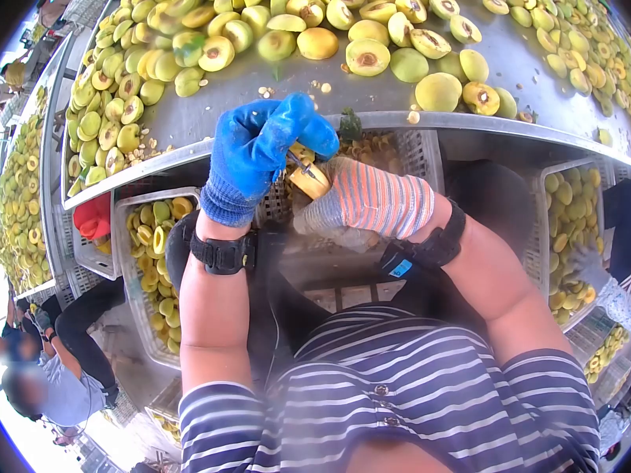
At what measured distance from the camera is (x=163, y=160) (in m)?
0.298

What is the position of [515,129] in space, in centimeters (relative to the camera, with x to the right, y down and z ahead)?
(27.2, -14.9, 22.2)

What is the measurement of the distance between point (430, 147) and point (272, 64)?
305 millimetres

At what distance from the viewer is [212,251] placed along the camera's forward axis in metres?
0.215

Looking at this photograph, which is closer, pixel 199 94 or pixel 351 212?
pixel 351 212

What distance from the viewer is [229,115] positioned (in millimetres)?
164

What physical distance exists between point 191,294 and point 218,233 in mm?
74

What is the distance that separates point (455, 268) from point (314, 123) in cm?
19.6

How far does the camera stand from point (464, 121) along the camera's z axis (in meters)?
0.236

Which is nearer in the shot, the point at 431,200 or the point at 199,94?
the point at 431,200

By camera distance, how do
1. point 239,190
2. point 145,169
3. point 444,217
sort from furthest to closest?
1. point 145,169
2. point 444,217
3. point 239,190

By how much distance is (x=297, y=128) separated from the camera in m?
0.150

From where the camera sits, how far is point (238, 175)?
0.572 feet

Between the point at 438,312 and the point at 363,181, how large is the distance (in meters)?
0.256

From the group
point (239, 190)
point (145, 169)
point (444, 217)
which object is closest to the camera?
point (239, 190)

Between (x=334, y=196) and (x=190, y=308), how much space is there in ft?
0.623

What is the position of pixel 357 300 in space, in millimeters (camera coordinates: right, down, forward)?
(136, 208, 759)

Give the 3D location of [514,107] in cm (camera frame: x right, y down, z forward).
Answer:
(30.9, -20.5, 24.0)

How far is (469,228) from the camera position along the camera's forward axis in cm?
21.0

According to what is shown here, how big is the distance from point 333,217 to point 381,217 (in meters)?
0.041

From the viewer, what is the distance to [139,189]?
58.3 centimetres

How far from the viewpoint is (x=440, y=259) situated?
0.734 ft

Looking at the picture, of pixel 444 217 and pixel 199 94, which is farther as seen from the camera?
pixel 199 94
